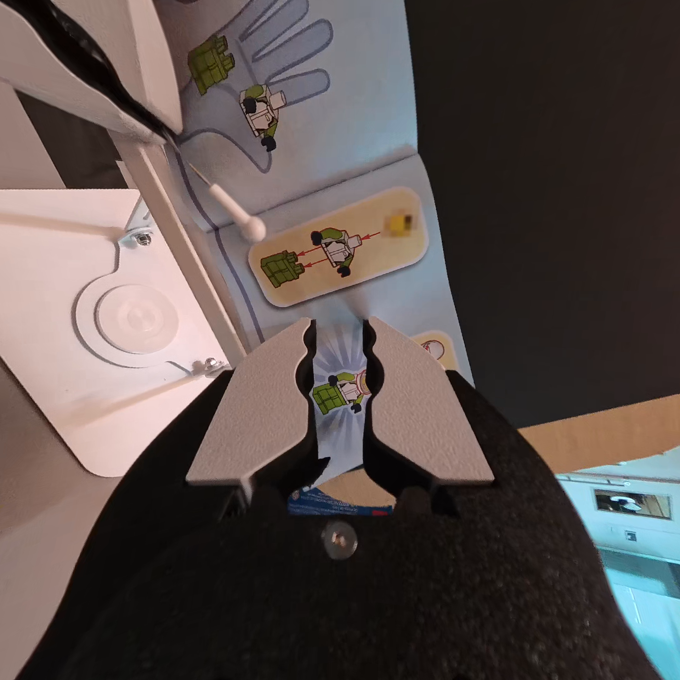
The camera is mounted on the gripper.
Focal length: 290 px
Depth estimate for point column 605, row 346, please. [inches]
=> Its depth is about 5.3 inches.
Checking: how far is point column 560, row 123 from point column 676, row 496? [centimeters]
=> The distance is about 612.4 centimeters.
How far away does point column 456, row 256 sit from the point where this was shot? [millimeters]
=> Approximately 128 millimeters.
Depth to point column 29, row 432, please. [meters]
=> About 0.196 meters.
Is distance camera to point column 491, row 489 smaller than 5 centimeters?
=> No.
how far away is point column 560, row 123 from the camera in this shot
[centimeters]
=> 11.0 centimeters or so.
